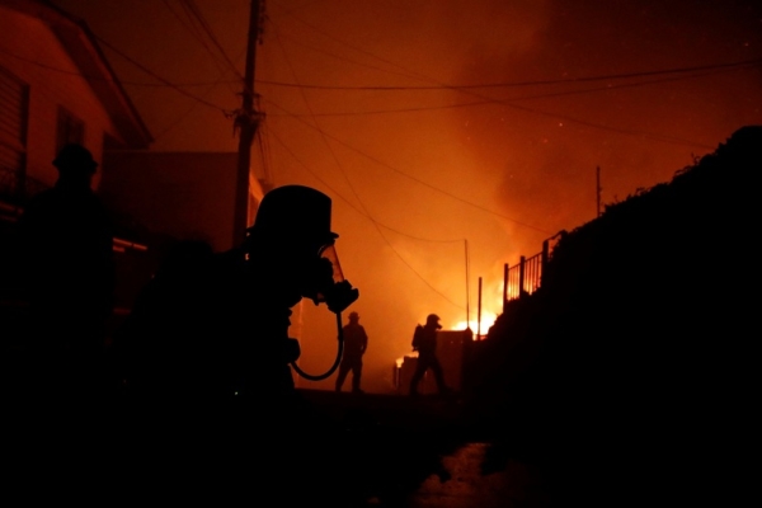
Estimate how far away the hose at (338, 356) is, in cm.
232.0
